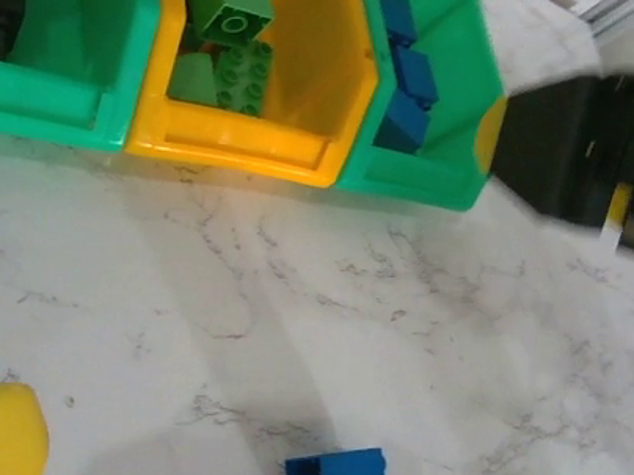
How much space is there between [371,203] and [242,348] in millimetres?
143

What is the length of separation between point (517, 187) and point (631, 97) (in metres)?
0.054

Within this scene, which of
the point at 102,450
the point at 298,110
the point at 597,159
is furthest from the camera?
the point at 298,110

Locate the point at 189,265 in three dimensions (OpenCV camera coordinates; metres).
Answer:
(-0.065, 0.014, 0.317)

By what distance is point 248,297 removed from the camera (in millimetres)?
331

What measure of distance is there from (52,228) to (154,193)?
0.179 feet

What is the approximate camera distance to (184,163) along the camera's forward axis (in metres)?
0.335

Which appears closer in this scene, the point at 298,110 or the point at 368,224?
the point at 298,110

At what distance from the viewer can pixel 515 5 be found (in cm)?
65.1

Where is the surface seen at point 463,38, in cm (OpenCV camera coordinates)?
(10.5, -14.2, 43.2)

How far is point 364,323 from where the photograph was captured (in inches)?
14.65

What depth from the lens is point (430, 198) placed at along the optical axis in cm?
39.9

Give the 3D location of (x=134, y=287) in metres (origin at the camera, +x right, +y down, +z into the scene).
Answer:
(-0.087, 0.024, 0.296)

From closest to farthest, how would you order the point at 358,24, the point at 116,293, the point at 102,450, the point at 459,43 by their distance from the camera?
1. the point at 102,450
2. the point at 116,293
3. the point at 358,24
4. the point at 459,43

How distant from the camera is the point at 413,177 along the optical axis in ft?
1.245

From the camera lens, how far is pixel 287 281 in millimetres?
350

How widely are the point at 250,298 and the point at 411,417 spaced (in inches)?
4.93

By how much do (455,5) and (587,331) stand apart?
29.1 cm

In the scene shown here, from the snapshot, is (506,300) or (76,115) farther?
(506,300)

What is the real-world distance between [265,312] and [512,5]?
0.487 metres

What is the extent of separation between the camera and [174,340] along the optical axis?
29.9 centimetres

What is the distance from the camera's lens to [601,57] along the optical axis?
2.624ft
